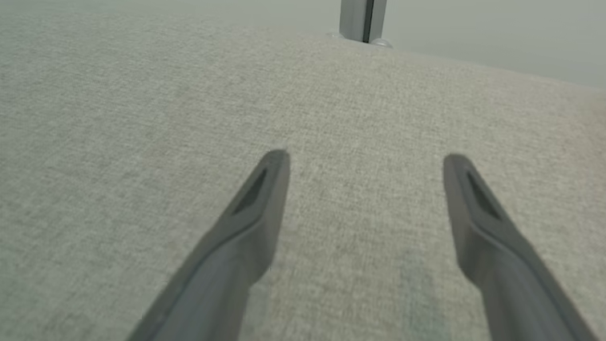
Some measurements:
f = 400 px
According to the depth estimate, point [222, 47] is 24.0 centimeters from the camera.
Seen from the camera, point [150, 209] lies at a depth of 13.7 centimeters.
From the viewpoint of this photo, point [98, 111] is 17.9 centimeters away.
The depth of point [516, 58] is 49.1 centimeters.
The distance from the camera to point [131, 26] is 26.4 centimeters.
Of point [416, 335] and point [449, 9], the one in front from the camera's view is point [416, 335].
